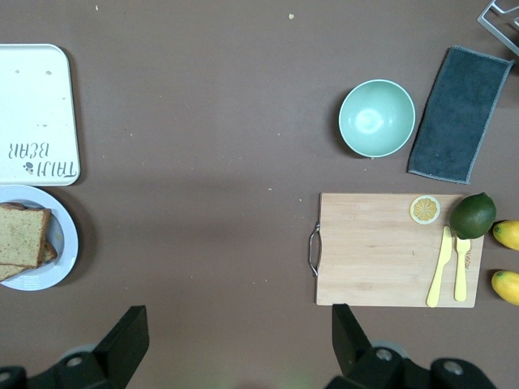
The width across the green bowl works out to 5 inches.
The straight-line distance between the plate near (62, 234) and the green bowl near (377, 115) is 26 inches.
